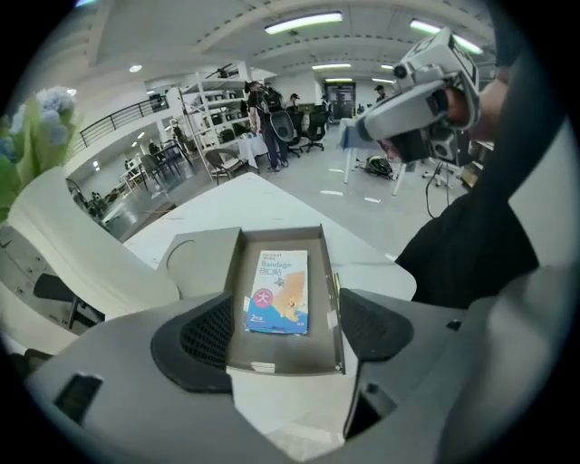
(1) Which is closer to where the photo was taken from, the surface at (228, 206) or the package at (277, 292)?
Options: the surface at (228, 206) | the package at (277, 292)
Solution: the package at (277, 292)
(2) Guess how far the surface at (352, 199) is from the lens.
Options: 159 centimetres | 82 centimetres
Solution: 159 centimetres
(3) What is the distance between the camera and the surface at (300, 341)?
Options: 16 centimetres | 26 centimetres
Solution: 16 centimetres
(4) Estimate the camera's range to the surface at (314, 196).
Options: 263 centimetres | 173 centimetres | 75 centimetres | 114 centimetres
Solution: 173 centimetres
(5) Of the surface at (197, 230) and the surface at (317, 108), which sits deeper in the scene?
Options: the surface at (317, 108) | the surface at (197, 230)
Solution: the surface at (317, 108)
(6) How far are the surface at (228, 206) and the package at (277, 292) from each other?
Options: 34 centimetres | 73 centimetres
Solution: 34 centimetres
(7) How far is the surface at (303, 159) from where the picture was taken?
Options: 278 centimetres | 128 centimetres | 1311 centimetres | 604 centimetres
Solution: 278 centimetres
